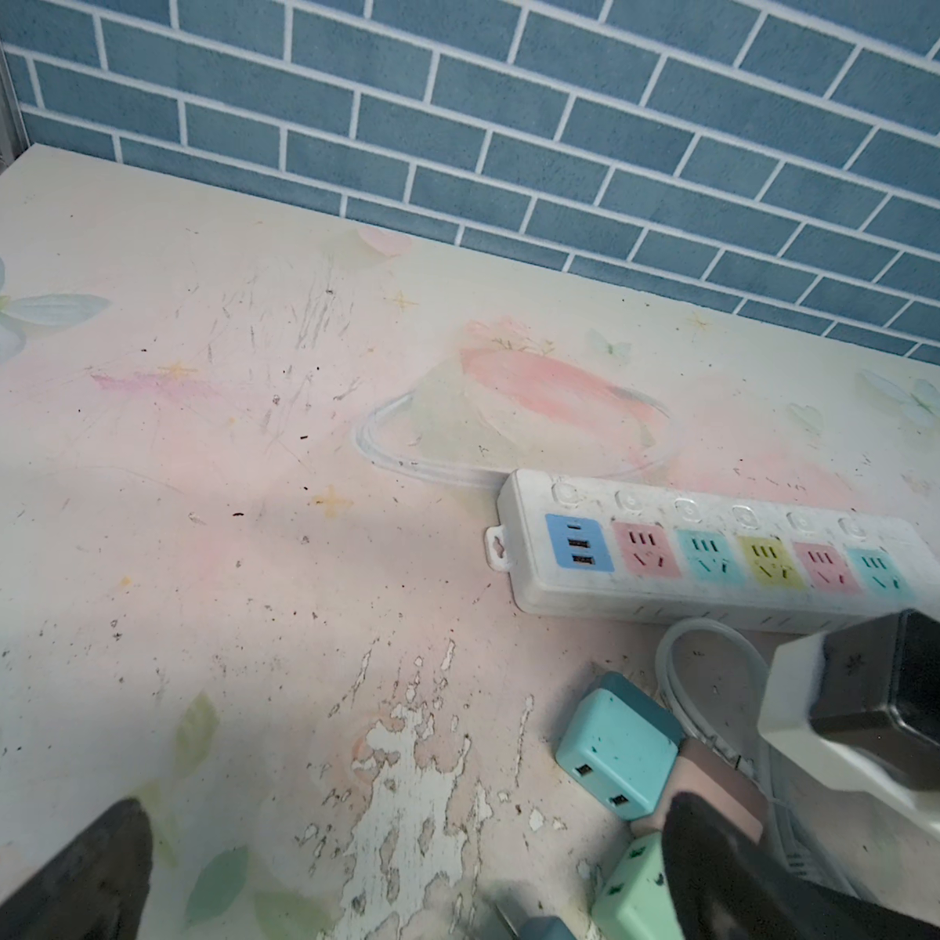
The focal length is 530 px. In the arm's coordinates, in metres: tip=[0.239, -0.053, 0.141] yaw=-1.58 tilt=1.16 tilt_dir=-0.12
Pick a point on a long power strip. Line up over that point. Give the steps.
Long power strip: at (602, 546)
Spot straight below the gripper: (315, 886)
Offset right in the picture: about 0.141 m
Offset up in the picture: about 0.147 m
Picture right, in the arm's axes = (cos(yaw), sin(yaw)) = (cos(-1.58), sin(-1.58)) = (-0.009, -1.000)
Picture up, in the arm's axes = (-sin(yaw), cos(yaw)) = (1.000, -0.009)
Move = offset right * picture right + offset up * picture up = 0.141 * (-0.009, -1.000) + 0.147 * (1.000, -0.009) = (0.146, -0.142) m
Goal = tip + move = (0.239, -0.053) + (0.146, -0.142) = (0.385, -0.195) m
Distance to move = sqrt(0.146^2 + (-0.142)^2) = 0.204 m
Already lined up (within 0.02 m)? 0.204 >= 0.02, so no
